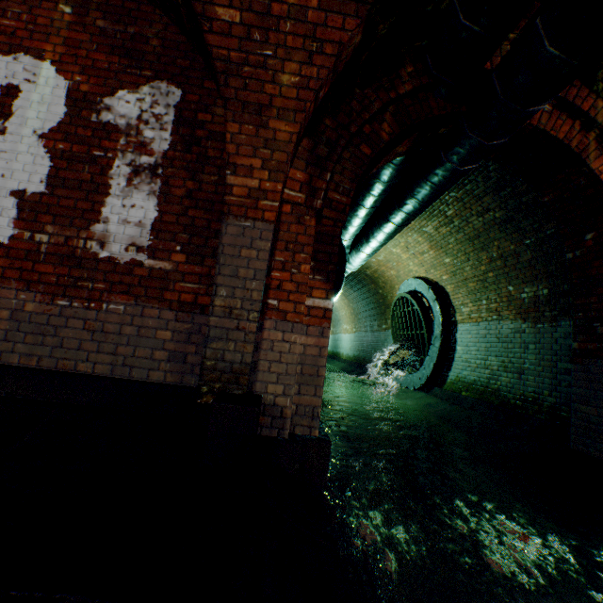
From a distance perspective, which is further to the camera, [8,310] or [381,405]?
[381,405]

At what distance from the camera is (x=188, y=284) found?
9.30 feet

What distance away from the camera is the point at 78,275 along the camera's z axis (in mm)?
2766

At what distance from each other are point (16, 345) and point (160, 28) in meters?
3.42

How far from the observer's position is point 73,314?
272cm

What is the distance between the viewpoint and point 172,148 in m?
2.98

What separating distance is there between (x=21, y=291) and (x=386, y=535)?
3.64 metres

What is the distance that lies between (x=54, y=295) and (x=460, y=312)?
772 centimetres

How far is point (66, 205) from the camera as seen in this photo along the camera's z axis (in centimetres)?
283

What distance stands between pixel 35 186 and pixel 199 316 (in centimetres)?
197

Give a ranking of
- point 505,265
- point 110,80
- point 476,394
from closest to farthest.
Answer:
point 110,80
point 505,265
point 476,394

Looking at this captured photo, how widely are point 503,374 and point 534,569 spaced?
4.21 meters

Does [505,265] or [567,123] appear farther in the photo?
[505,265]

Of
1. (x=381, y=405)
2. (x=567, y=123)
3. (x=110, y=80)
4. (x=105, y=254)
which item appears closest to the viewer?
(x=105, y=254)

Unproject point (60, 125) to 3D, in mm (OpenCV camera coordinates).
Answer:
(-2333, -1703, 2922)

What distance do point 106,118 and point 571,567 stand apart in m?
5.57

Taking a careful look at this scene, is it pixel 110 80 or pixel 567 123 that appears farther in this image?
pixel 567 123

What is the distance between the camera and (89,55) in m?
3.03

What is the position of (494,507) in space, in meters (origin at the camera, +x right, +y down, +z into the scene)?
(2.00, 2.14, 3.13)

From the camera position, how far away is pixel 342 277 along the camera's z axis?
870 centimetres

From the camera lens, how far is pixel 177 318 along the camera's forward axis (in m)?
2.79

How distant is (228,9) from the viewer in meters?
2.49

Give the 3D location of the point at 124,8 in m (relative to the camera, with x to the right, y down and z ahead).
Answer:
(-1.83, -3.04, 3.13)
